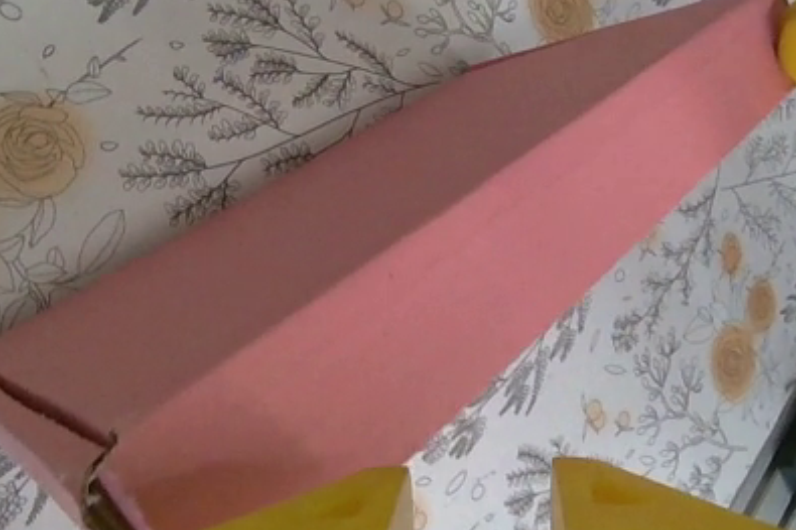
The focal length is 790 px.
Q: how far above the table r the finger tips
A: ~16.1cm
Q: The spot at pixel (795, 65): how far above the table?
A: ~13.7cm
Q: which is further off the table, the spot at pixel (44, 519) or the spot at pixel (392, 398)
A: the spot at pixel (392, 398)
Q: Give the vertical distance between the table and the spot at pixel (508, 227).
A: ~12.9cm
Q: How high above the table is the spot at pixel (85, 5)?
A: ~0.0cm
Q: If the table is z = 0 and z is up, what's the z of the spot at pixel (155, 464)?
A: ~13.1cm
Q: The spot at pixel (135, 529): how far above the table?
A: ~12.8cm
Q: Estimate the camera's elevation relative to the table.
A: ~23.6cm
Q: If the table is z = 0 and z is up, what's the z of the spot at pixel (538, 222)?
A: ~12.9cm
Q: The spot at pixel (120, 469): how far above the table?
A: ~13.0cm
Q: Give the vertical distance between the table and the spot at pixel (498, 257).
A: ~12.9cm
